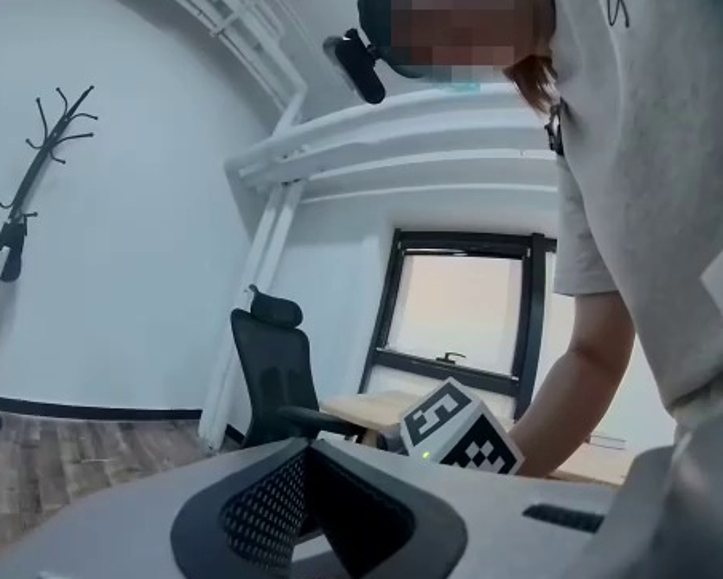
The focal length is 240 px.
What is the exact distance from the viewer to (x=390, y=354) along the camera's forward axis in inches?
60.46

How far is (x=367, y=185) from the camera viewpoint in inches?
66.12

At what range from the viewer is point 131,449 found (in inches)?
27.87

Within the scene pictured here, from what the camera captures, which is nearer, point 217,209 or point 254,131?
point 217,209

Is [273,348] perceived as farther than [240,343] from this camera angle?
Yes

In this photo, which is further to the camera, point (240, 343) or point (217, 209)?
point (217, 209)

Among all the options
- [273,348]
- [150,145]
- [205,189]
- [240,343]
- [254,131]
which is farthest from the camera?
[254,131]

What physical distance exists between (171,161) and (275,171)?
72.8 centimetres

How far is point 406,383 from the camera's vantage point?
1470 millimetres

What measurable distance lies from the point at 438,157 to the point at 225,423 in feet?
6.670

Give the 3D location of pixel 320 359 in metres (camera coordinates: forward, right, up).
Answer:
(1.372, -0.239, -0.417)

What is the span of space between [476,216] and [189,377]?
2.158 m

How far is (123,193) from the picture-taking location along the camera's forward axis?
37.02 inches

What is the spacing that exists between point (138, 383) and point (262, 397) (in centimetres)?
106.2

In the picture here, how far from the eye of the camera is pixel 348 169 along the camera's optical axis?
5.217 feet

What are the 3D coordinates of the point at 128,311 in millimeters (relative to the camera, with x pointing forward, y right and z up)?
(999, -1346, -93)

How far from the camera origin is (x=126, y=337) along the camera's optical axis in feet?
3.217

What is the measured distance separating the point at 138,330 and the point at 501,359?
2214 millimetres

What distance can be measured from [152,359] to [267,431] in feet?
3.502

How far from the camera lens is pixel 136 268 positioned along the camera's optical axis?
1.046 meters

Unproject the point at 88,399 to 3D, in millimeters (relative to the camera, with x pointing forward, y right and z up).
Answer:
(722, -1512, -591)

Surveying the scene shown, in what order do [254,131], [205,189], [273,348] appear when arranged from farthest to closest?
1. [254,131]
2. [205,189]
3. [273,348]

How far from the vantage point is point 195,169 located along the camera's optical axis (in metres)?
1.369
